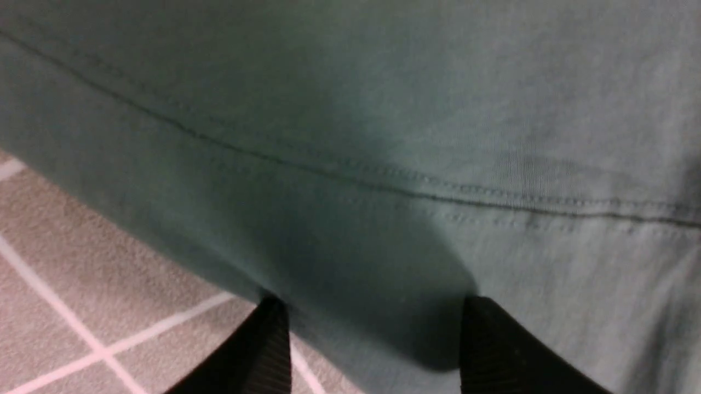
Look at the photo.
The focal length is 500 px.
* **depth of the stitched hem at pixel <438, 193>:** 11.3 cm.
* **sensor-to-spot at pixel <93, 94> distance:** 9.8 cm.
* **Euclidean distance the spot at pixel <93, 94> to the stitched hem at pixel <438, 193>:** 7.4 cm.
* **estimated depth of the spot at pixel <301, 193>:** 10.9 cm.
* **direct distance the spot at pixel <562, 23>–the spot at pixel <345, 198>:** 5.7 cm.
